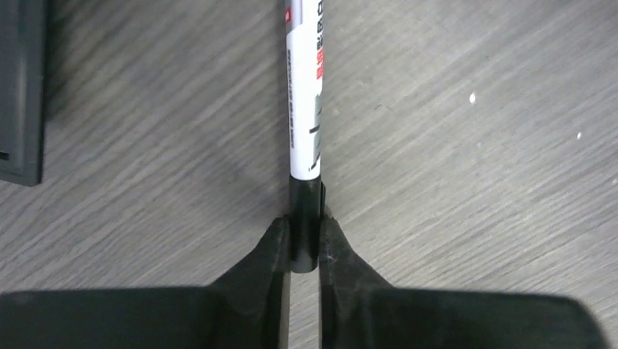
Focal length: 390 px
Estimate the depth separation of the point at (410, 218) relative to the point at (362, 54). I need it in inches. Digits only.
1.3
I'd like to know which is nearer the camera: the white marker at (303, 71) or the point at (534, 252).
white marker at (303, 71)
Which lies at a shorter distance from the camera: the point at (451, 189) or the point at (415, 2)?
point at (415, 2)
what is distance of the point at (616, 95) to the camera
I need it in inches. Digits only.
5.2
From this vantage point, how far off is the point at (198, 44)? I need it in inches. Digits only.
4.5
